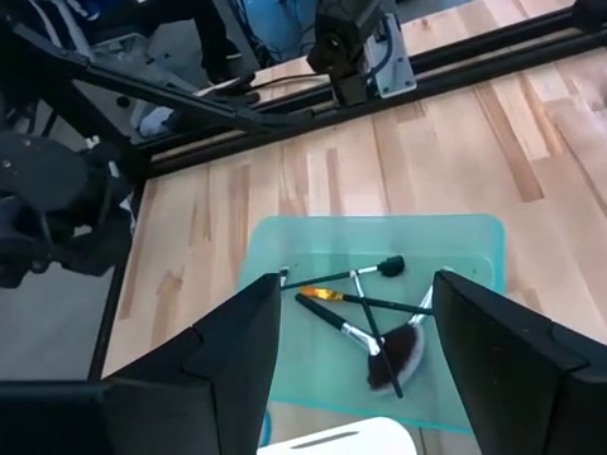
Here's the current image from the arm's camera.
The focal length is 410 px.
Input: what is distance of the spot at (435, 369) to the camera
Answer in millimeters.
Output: 376 mm or so.
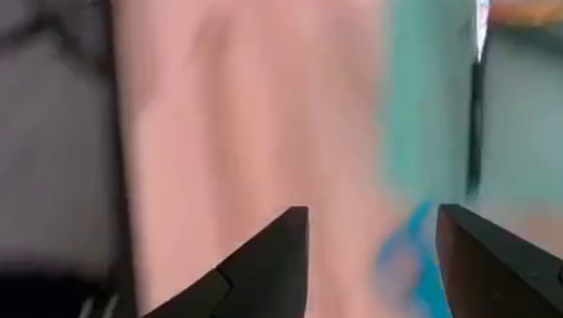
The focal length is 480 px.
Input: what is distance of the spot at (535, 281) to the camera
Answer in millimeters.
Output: 68 mm or so.
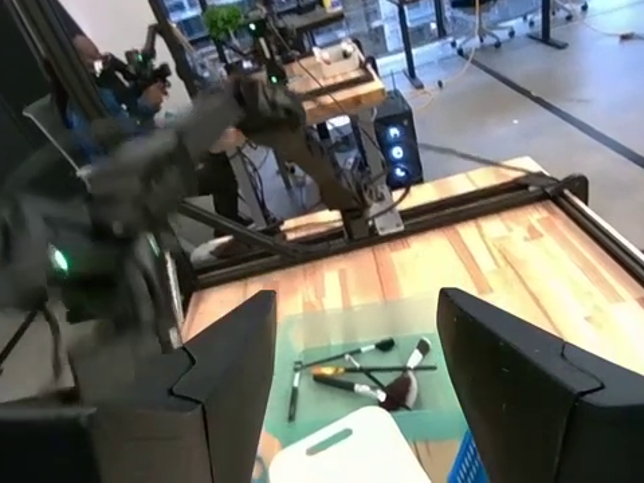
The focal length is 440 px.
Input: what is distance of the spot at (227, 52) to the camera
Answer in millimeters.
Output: 2482 mm or so.
